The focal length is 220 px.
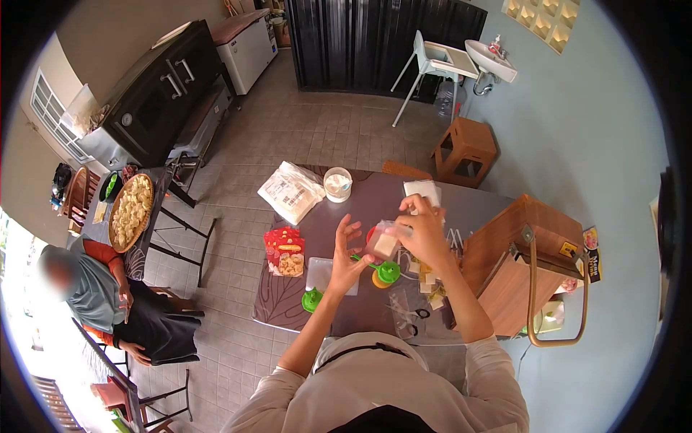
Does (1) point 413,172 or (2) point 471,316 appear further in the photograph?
(1) point 413,172

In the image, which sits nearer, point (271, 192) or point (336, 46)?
point (271, 192)

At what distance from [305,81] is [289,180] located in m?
1.815

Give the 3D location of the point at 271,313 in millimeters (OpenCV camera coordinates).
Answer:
(-207, 284, 640)

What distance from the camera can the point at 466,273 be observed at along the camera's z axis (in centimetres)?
61.7

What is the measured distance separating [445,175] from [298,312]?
54.21 inches

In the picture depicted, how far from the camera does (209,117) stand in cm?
157.9

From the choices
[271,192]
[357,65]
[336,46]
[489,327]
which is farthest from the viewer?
[357,65]

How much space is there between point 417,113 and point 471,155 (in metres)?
0.831

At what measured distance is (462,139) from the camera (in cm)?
115.5

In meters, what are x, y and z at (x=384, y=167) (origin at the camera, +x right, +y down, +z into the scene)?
(0.255, -0.299, 1.157)

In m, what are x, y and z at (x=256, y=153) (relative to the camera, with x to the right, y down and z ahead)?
(-0.715, -0.615, 1.797)

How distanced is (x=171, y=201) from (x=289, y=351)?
6.294ft

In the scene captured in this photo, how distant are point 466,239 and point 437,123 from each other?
154.2 centimetres

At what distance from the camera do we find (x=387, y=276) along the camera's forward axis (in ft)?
1.863

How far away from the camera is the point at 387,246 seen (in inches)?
15.48

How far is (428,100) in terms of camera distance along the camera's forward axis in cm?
172.9

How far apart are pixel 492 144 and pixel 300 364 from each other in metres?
1.560

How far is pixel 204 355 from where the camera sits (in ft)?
3.853

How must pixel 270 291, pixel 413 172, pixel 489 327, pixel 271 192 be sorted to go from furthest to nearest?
1. pixel 413 172
2. pixel 271 192
3. pixel 270 291
4. pixel 489 327

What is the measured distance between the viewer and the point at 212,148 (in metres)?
1.753

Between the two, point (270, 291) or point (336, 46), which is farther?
point (336, 46)

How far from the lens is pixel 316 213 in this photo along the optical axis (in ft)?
2.606
